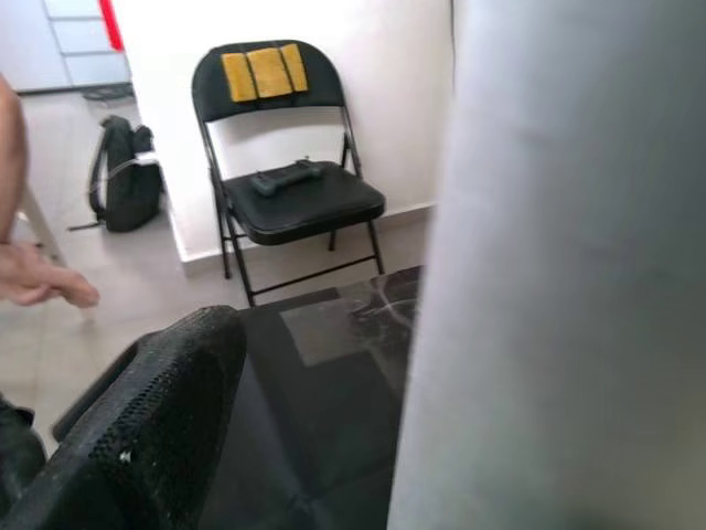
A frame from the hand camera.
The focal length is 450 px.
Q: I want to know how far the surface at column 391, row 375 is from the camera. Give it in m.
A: 0.327 m
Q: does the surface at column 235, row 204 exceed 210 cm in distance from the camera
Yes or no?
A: no
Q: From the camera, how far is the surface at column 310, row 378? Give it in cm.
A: 31.8 cm
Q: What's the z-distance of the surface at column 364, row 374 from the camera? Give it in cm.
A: 32.4 cm
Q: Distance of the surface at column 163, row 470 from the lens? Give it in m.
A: 0.064 m
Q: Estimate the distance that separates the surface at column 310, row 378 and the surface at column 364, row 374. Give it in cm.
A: 3.9 cm
